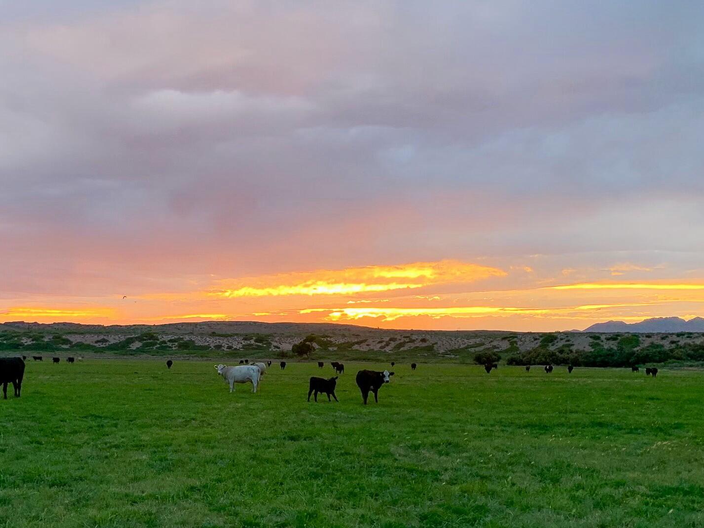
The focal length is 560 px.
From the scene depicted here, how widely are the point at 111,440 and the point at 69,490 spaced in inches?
206

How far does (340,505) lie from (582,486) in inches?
208

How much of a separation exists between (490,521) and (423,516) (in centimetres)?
111

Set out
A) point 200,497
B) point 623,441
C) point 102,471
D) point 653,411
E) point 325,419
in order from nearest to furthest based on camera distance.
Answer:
point 200,497
point 102,471
point 623,441
point 325,419
point 653,411

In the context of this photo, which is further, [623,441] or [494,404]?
[494,404]

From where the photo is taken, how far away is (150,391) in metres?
31.2

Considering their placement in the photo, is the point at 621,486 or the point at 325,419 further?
the point at 325,419

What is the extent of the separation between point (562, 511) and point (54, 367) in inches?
2217

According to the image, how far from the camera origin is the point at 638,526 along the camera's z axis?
9372 mm

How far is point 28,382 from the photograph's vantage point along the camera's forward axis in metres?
35.2

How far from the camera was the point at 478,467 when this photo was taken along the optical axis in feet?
43.5

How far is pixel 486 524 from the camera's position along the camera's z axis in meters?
9.33

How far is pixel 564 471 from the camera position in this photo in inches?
517

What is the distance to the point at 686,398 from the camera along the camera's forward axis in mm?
29959

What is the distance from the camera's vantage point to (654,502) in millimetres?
10761

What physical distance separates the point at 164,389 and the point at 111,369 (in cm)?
2524

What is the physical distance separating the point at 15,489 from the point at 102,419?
9.47 metres

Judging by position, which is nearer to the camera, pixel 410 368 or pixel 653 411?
pixel 653 411

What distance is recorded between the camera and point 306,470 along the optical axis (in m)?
12.6

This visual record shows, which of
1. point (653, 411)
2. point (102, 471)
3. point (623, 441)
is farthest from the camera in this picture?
point (653, 411)

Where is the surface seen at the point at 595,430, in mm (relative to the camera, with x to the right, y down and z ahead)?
(8390, 5756, 19615)

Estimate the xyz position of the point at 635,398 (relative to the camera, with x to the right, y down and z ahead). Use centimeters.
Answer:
(1500, 715, 3018)

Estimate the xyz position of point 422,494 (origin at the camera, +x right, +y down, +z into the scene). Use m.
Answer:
(1.36, 4.50, 10.94)
